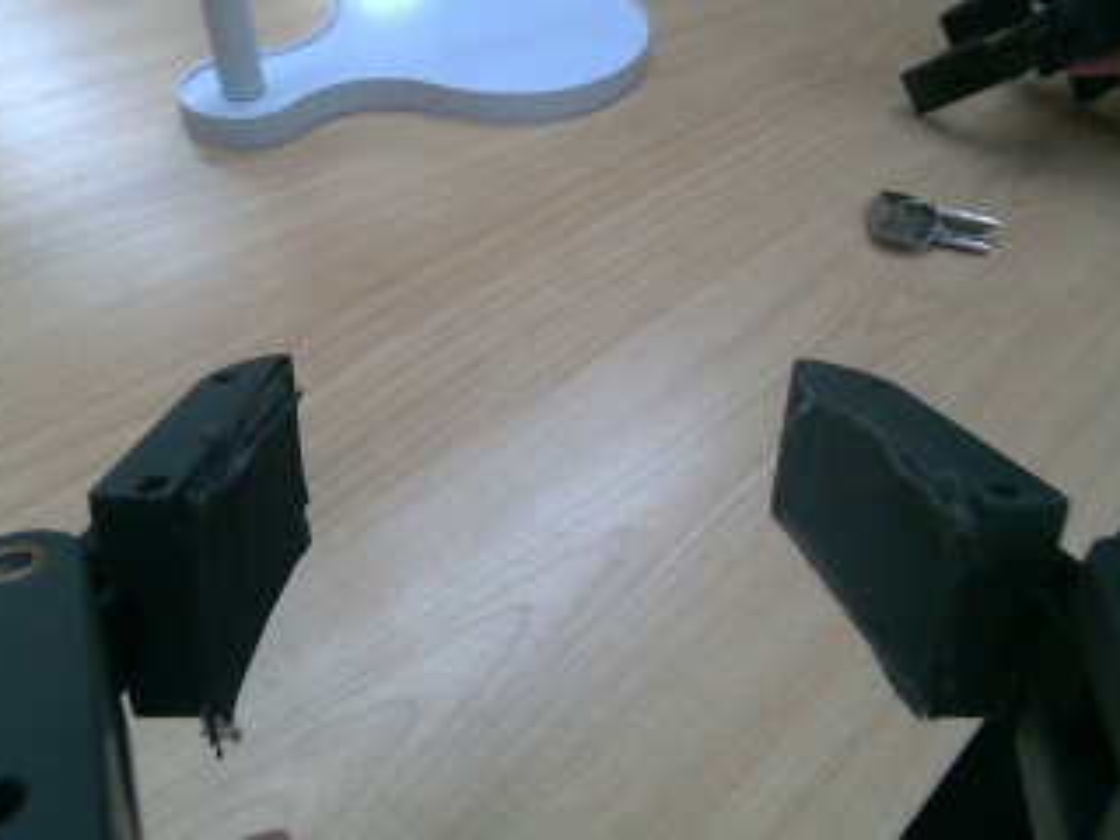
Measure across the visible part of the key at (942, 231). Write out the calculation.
True span ~ 5.3 cm
Edge pixels: (865, 212), (987, 242)
Span in pixels = sqrt((987 - 865)**2 + (242 - 212)**2) = 126 px
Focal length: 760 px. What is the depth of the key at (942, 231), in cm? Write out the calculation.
Distance = focal length * true span / span in pixels = 760 * 5.3 / 126 = 32.0 cm
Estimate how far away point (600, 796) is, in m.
0.182
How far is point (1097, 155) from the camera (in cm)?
37.5
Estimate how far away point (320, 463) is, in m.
0.236
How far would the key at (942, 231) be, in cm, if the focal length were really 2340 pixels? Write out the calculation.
Distance = focal length * true span / span in pixels = 2340 * 5.3 / 126 = 98.4 cm
